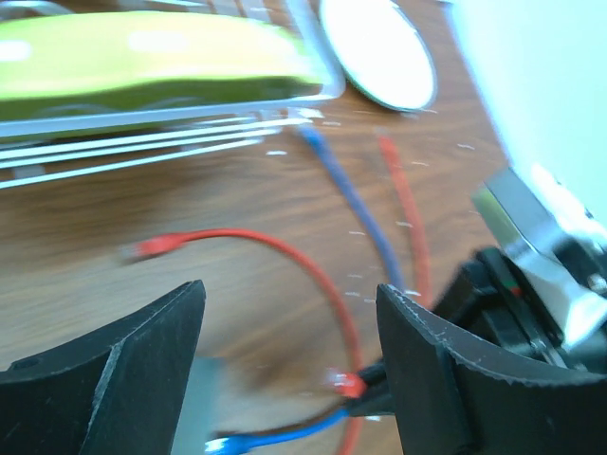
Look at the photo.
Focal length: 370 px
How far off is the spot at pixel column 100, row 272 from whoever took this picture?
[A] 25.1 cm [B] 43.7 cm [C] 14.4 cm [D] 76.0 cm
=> A
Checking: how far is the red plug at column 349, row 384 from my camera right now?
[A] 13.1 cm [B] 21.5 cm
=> B
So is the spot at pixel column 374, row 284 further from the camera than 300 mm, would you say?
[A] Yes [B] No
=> A
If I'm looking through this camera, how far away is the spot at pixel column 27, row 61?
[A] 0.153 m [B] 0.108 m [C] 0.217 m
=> B
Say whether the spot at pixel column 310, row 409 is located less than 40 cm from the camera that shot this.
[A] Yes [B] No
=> A
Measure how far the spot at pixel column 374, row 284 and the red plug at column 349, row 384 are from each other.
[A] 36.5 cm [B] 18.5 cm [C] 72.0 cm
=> B
